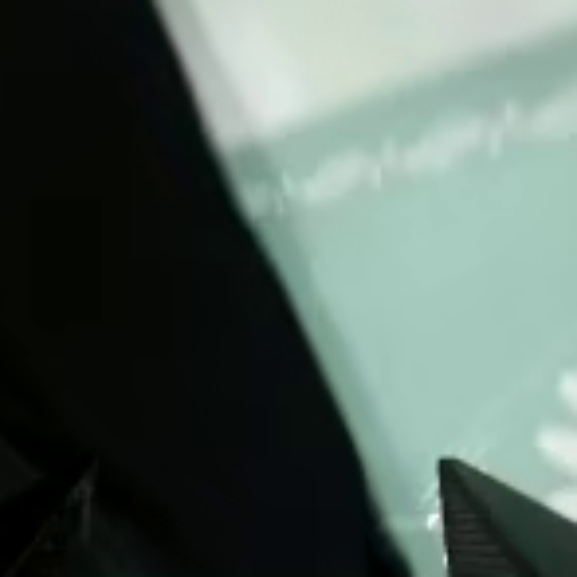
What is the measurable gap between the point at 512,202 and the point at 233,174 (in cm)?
8.6

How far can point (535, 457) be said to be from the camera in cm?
26.8

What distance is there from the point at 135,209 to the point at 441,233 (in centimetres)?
9.2

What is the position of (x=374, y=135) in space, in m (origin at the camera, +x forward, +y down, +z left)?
(0.254, -0.043, -0.024)

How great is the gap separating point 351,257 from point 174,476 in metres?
0.091

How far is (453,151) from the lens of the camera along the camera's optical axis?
243mm

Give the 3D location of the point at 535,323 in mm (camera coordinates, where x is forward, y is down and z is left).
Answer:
(251, 10, -68)

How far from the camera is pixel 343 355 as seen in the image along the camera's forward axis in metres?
0.289

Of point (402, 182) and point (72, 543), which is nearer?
point (72, 543)

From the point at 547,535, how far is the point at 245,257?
15.2cm

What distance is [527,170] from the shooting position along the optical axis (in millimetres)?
235

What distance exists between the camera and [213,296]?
0.924 feet

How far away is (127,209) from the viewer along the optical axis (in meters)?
0.272

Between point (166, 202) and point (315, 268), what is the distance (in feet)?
0.167

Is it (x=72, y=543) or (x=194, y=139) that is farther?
(x=194, y=139)

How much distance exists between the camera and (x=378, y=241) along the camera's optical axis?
26.7 cm

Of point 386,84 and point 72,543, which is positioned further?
point 386,84

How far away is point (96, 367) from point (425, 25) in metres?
0.140

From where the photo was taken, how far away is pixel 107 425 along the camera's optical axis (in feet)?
0.924

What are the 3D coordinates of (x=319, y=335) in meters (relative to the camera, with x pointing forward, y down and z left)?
(0.290, 0.015, -0.010)

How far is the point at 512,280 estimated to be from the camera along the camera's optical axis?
249 millimetres
